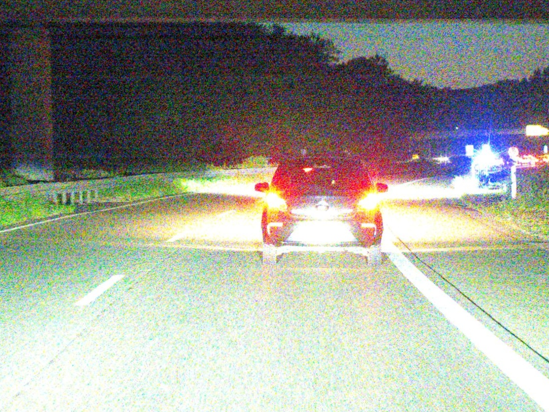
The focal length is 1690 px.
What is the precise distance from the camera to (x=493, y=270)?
21716 millimetres

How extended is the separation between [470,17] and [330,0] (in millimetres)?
5610

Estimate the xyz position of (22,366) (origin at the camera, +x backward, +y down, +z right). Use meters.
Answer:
(-11.95, 1.12, -1.78)

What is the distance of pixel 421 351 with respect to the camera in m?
13.0

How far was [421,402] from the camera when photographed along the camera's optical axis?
407 inches

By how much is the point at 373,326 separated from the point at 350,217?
21.4ft

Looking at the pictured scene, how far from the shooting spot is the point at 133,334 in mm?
14011

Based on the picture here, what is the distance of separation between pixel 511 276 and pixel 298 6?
2796cm

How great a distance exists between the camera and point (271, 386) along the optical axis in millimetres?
11109

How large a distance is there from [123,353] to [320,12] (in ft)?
119

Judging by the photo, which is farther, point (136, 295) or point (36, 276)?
point (36, 276)

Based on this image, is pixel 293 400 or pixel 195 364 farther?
pixel 195 364

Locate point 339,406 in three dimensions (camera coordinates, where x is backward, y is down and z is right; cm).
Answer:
(-1030, 121, 39)

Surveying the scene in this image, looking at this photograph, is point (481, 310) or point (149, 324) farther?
point (481, 310)

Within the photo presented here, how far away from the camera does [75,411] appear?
32.6ft

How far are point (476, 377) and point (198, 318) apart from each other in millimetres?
4389

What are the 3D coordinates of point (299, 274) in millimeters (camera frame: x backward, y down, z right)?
(-20685, 831, 310)

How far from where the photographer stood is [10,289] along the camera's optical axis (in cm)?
1842

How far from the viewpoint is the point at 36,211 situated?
3735 cm

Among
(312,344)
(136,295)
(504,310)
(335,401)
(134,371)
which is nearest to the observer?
(335,401)

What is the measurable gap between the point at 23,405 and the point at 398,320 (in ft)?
19.6

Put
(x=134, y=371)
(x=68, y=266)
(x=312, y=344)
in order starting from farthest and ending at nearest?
(x=68, y=266)
(x=312, y=344)
(x=134, y=371)

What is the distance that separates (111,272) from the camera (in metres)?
21.0
